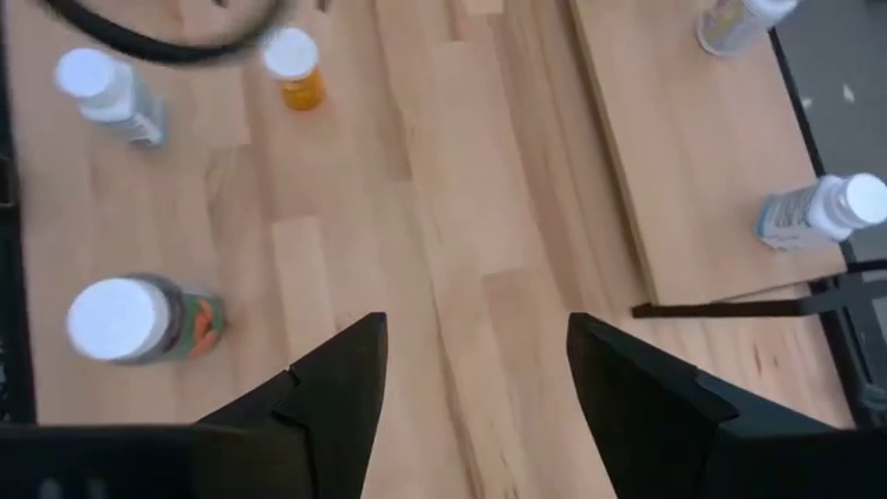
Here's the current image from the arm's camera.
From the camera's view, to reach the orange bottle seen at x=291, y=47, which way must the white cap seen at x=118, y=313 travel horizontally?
right
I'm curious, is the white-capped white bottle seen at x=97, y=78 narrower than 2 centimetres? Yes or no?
no
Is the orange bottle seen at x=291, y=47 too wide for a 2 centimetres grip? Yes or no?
yes
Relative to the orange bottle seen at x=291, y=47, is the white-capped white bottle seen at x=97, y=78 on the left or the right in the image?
left
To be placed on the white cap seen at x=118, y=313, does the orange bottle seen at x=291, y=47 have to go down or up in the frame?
down
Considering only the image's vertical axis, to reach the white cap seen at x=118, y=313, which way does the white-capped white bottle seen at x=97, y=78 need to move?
down
